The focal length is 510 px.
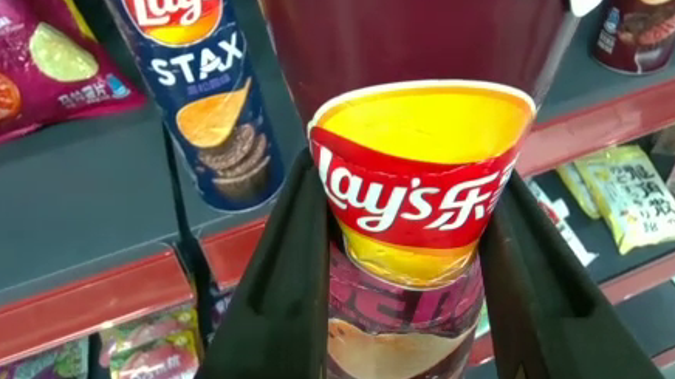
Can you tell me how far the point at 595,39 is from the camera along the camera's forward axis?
1.384 feet

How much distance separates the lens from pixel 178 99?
0.944 ft

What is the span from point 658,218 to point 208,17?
0.778 m

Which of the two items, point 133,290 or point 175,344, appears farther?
point 175,344

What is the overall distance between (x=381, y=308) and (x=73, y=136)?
40.5cm

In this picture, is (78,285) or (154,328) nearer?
(78,285)

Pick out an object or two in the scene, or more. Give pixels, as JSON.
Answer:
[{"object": "maroon chip can", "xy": [395, 22]}]

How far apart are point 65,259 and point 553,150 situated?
362 millimetres

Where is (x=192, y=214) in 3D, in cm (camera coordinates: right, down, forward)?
(-10.0, 1.7, 36.2)

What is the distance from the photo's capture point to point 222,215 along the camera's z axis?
1.159 ft

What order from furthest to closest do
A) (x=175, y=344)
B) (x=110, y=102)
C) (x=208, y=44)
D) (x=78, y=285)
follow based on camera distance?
1. (x=175, y=344)
2. (x=110, y=102)
3. (x=78, y=285)
4. (x=208, y=44)

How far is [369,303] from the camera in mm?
118

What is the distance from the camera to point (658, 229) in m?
0.761

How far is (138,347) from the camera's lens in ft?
2.317

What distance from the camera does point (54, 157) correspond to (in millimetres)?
428

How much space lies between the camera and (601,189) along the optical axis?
2.646 ft

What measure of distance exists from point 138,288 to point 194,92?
148 millimetres

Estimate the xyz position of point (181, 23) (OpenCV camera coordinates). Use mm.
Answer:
(-76, -82, 255)
